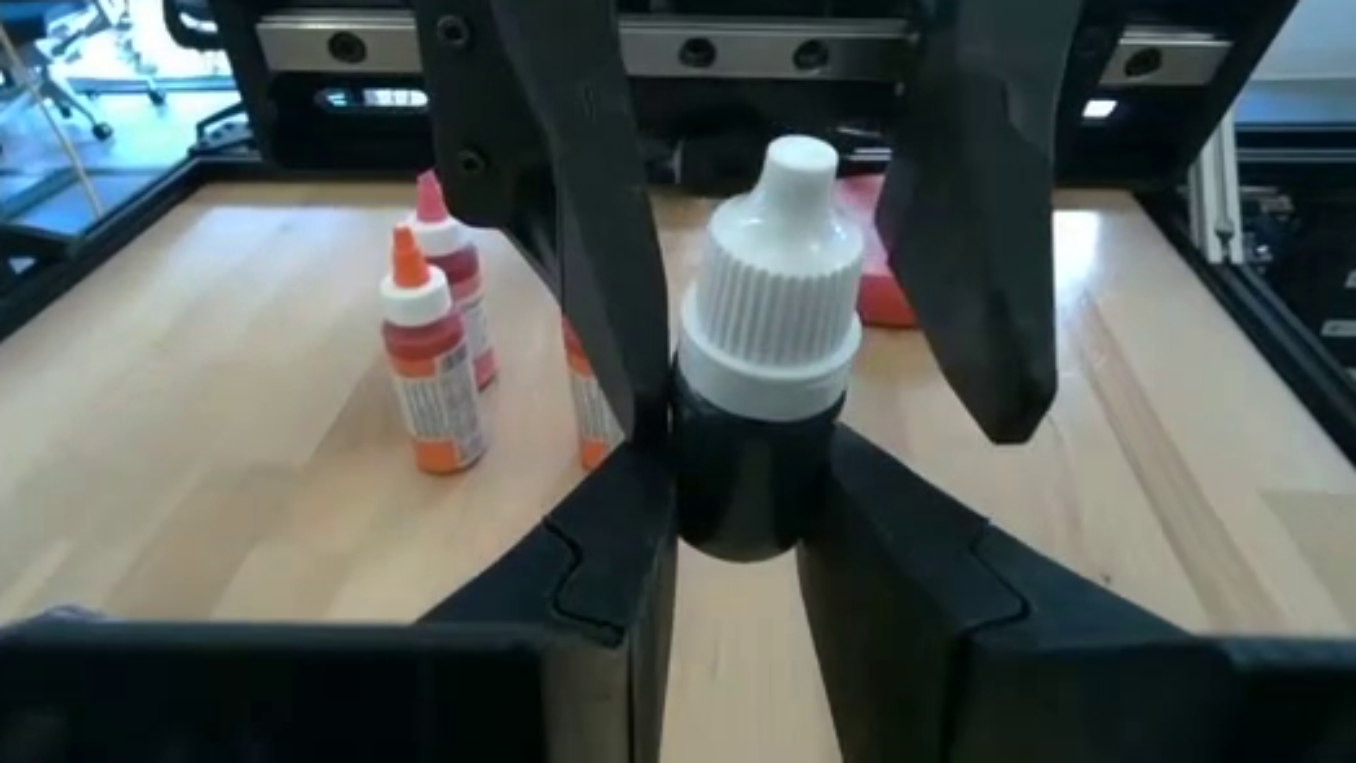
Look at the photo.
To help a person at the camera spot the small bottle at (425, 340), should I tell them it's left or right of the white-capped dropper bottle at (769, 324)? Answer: left
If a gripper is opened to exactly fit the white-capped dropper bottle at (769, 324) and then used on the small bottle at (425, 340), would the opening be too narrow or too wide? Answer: too narrow
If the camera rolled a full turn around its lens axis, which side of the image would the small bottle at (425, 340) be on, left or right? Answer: left
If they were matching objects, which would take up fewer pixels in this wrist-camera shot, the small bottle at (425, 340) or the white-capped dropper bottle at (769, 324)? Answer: the small bottle
